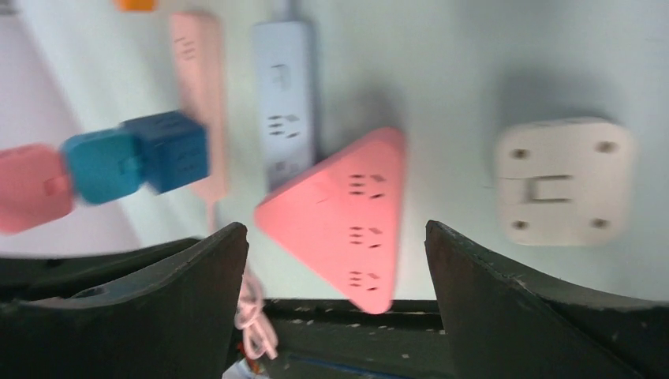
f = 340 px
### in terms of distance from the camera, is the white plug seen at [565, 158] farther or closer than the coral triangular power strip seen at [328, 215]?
closer

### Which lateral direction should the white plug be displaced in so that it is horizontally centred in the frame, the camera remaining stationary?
left

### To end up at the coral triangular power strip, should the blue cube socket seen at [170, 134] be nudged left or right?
right

